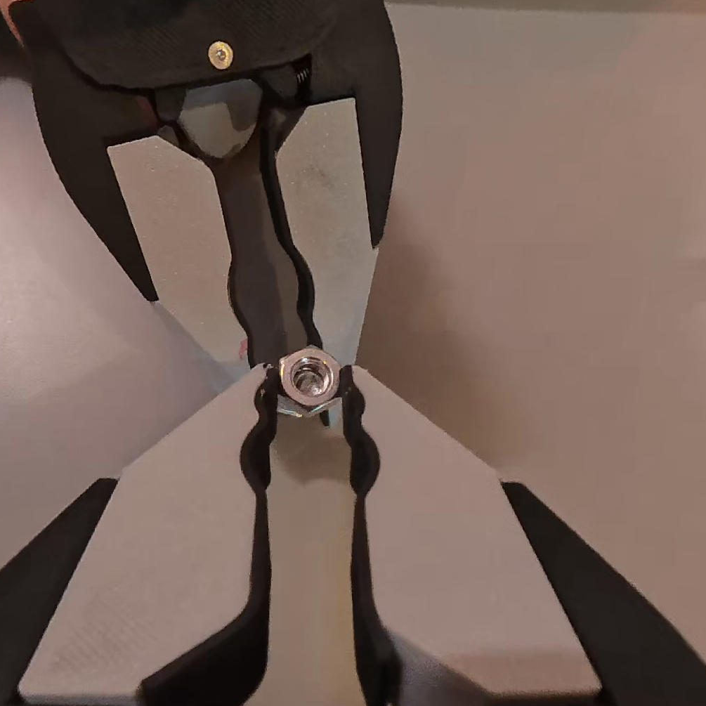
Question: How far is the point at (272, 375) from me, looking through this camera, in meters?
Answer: 0.126

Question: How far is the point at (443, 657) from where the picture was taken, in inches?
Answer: 2.5

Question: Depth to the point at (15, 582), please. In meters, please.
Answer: 0.070

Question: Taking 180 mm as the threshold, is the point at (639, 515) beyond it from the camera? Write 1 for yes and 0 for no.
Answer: 1

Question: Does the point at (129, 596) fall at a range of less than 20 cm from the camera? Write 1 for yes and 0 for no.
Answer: 1

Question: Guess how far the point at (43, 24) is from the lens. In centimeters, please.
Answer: 13.7

